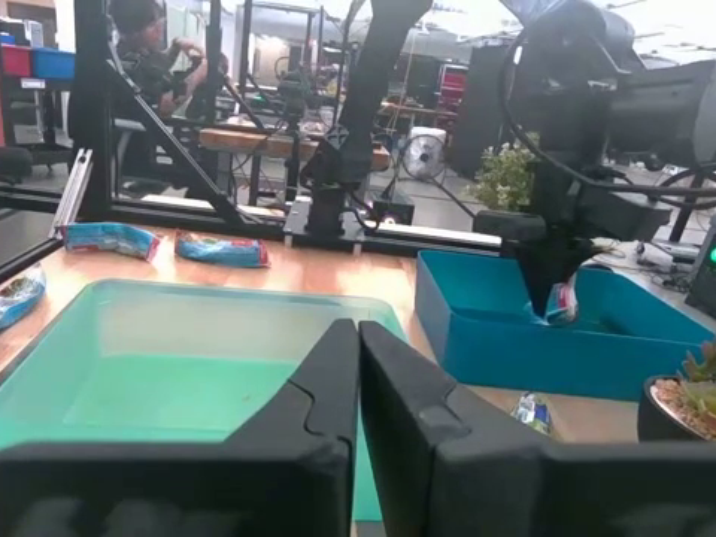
Q1. In the wrist view, how should the gripper be shifted to sit in line with the teal tray at <161, 358>?
a: 146 millimeters left; 169 millimeters down
b: 146 millimeters right; 169 millimeters up
c: 146 millimeters right; 169 millimeters down
d: 146 millimeters left; 169 millimeters up
A1. a

Q2. What is the remaining forward travel for the fingers to reach the teal tray at <161, 358>?
a: 530 millimeters
b: 144 millimeters
c: 276 millimeters
d: 75 millimeters
A2. c

